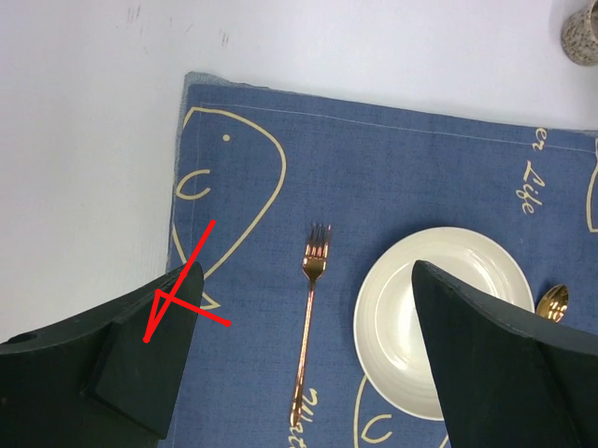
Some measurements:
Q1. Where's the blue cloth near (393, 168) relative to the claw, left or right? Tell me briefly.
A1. In this image, the blue cloth near (393, 168) sits on the gripper's right.

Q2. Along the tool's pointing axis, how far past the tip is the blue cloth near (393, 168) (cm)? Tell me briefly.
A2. The approach-axis offset between the TCP and the blue cloth near (393, 168) is 21.8 cm.

